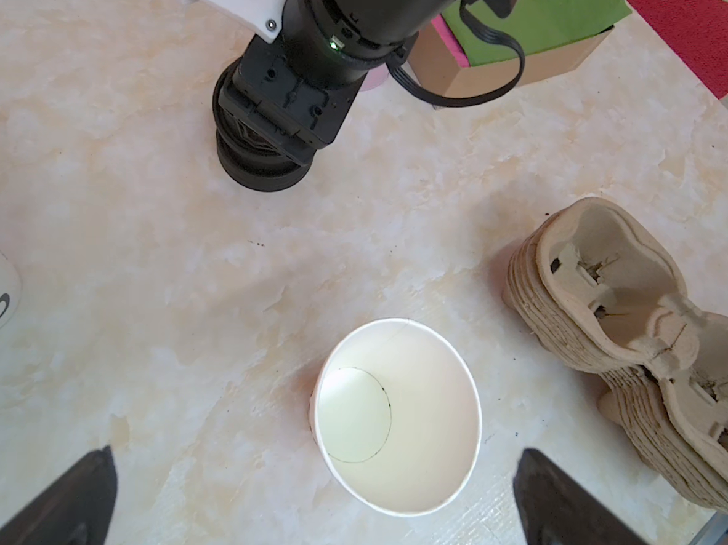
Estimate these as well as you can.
Looking at the image, does the white paper cup seen at 394,400 sit to the right of the end effector? Write 1 for yes and 0 for no. -> 1
What is the distance between the camera and the white paper cup seen at 394,400 (m)? -> about 0.308m
